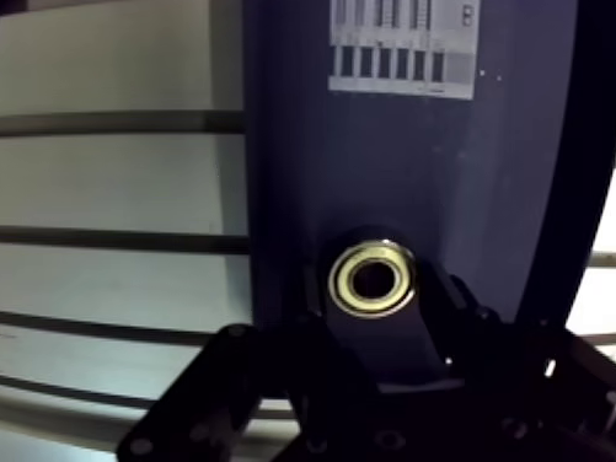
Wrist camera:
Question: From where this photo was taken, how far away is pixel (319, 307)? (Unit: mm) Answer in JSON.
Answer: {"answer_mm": 144}

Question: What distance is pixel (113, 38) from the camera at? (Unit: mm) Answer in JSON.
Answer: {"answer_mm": 147}

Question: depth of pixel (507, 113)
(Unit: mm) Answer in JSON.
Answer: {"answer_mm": 155}

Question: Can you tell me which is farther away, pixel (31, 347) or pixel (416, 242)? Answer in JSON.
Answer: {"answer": "pixel (31, 347)"}

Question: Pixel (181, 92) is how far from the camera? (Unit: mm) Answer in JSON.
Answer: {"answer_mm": 157}

